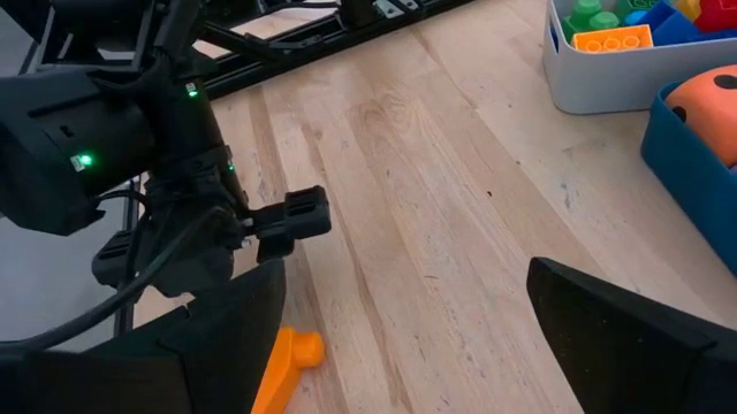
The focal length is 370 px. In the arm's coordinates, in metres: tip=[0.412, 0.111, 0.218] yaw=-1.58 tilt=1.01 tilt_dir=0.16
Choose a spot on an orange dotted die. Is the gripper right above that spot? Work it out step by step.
Orange dotted die: pixel (703, 101)
Where the gripper would land: (458, 397)
Error right in the picture ≈ 0.215 m
Error up in the picture ≈ 0.186 m
Picture right, in the arm's axes = (cos(yaw), sin(yaw)) = (cos(-1.58), sin(-1.58)) = (-0.009, -1.000)
Picture up, in the arm's axes = (-sin(yaw), cos(yaw)) = (1.000, -0.009)
Move = error right × picture right + error up × picture up = 0.215 × (-0.009, -1.000) + 0.186 × (1.000, -0.009) = (0.184, -0.217) m
Target = tip + move = (0.412, 0.111) + (0.184, -0.217) = (0.596, -0.106) m
Length of the move = √(0.184² + (-0.217)²) = 0.285 m
Lined up (within 0.02 m)? 0.285 ≥ 0.02, so no
